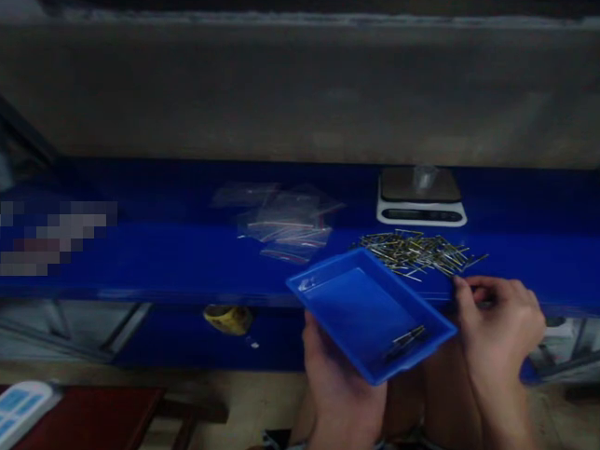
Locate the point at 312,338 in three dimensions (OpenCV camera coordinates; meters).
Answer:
(0.011, 0.138, 0.265)

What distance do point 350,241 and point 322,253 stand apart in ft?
0.154

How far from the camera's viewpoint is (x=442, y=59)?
1.914ft

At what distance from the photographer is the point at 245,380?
97.9 cm

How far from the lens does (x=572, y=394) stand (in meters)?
0.672

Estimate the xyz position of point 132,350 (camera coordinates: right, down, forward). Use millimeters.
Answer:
(-541, 557, 1074)

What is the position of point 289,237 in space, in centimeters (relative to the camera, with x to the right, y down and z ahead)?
(-1.2, 2.4, 42.5)

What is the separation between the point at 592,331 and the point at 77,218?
0.962 m

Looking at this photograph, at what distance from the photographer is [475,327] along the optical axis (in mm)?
257

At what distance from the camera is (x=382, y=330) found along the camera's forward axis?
28.8 centimetres

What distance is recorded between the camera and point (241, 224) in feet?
1.547

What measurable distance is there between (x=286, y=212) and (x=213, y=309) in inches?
19.66

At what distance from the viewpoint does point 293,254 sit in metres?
0.398

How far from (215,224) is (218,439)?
0.732 meters

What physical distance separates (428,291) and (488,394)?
13.8cm

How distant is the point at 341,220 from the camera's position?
44.7cm

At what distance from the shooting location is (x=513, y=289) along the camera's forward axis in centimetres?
26.4
